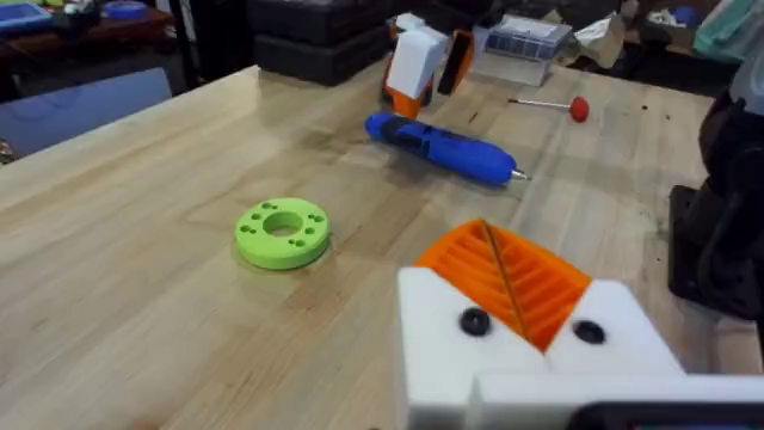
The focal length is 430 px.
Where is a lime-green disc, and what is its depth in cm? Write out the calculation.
Position in the image: (282, 227)
Endpoints: (235, 234), (328, 234)
Span in pixels = 328 - 235 = 93 px
Physical span ≈ 8.6 cm
Distance = focal length * physical span / span in pixels = 430 * 8.6 / 93 = 39.8 cm
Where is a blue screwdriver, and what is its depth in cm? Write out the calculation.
Position in the image: (468, 155)
Endpoints: (369, 117), (528, 179)
Span in pixels = sqrt((528 - 369)^2 + (179 - 117)^2) = 171 px
Physical span ≈ 22.0 cm
Distance = focal length * physical span / span in pixels = 430 * 22.0 / 171 = 55.3 cm
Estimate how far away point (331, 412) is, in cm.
29.5
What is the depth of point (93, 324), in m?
0.341
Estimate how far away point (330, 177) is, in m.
0.523
